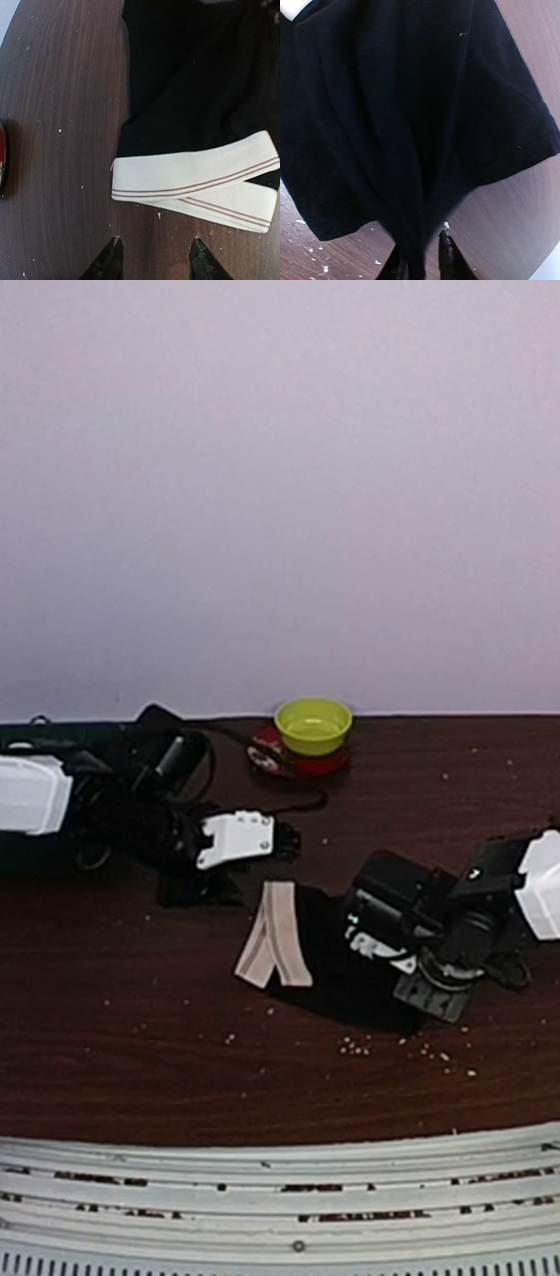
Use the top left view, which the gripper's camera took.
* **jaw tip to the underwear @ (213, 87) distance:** 0.141 metres
